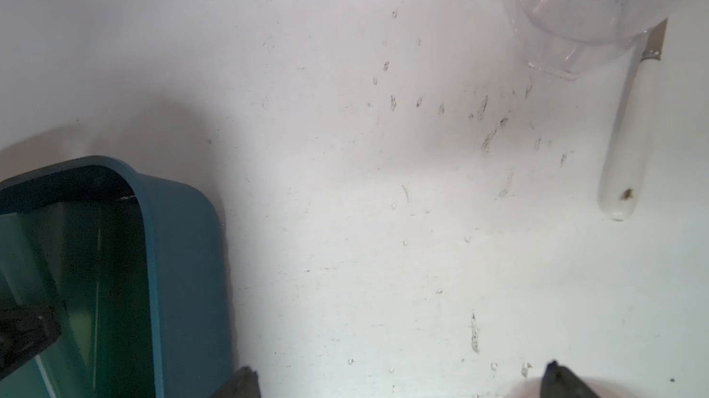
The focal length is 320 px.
**Where the box near <189, 239> is the reference, is the white-handled knife near <629, 140> right or left of it in the photo?**
Right

**Which direction on screen, down or up, brings the box near <189, 239> to the white-handled knife near <629, 140>?**
Up

